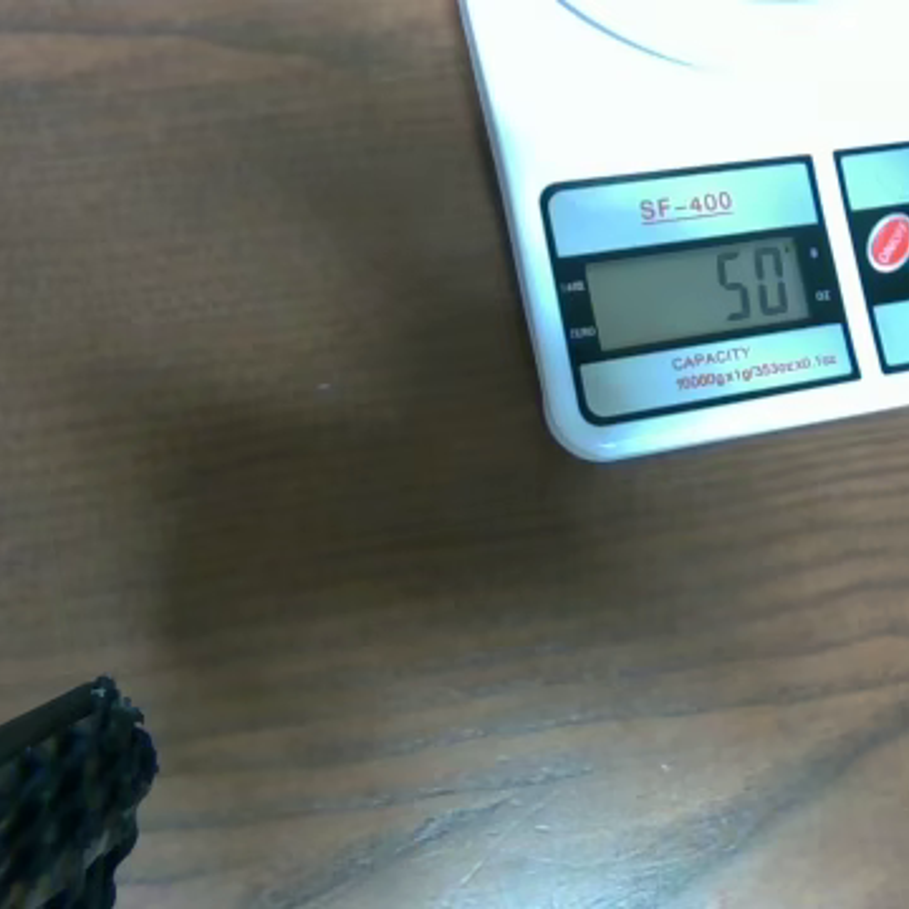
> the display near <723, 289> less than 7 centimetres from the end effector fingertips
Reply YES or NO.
NO
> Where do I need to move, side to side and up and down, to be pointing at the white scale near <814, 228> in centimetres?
6.5 centimetres to the right, 3.5 centimetres up
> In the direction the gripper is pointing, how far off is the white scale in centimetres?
12.7 centimetres
